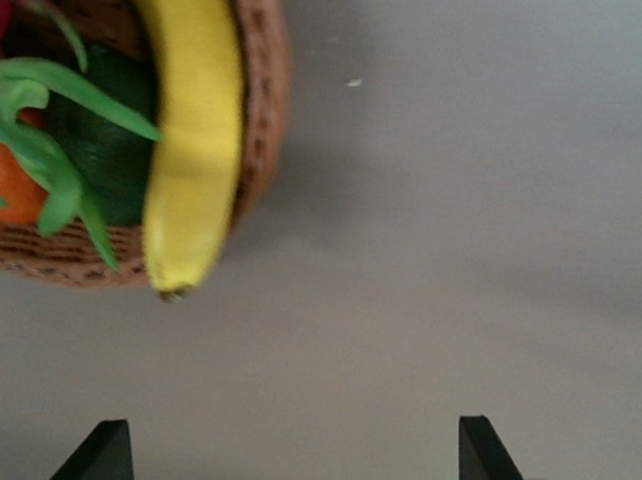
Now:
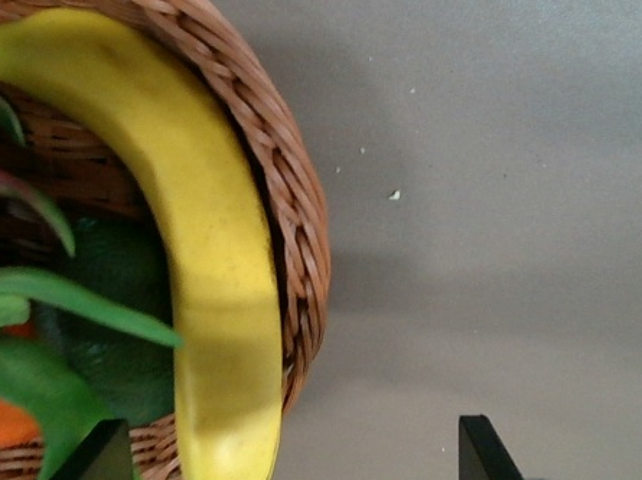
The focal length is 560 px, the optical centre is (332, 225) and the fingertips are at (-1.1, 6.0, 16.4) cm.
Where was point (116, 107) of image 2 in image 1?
out of view
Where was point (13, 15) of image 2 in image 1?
out of view
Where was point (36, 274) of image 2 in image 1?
[60, 67]
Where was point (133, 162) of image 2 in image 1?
[143, 5]
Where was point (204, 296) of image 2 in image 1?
[183, 118]
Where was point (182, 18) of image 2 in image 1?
out of view
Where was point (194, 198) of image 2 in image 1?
[188, 41]
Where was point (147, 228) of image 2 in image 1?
[145, 69]
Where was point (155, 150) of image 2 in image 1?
out of view
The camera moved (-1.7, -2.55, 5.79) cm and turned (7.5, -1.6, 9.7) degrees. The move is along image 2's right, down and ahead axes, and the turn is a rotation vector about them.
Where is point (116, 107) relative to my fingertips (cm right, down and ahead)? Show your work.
Match in image 1: out of view, so can't triangulate
Depth by eye ≈ 16.6 cm
Right of the camera = (x - centre x) * depth / focal length = (116 - 332) * 16.6 / 560 = -6.4 cm
Down from the camera = (y - centre y) * depth / focal length = (107 - 225) * 16.6 / 560 = -3.5 cm
Offset = (right, down, depth) - fingertips = (-6.4, -3.5, 16.6) - (-1.1, 6.0, 16.4) = (-5.3, -9.5, 0.2) cm
If I closed now, would that point be between the fingertips? no
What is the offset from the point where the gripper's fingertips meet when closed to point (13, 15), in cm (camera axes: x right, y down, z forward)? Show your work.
Match in image 1: out of view, so can't triangulate
Depth by eye ≈ 18.3 cm
Right of the camera ≈ -10.6 cm
Down from the camera ≈ -7.0 cm
Offset = (right, down, depth) - fingertips = (-10.6, -7.0, 18.3) - (-1.1, 6.0, 16.4) = (-9.5, -13.0, 1.9) cm
If I closed now, would that point be between the fingertips? no
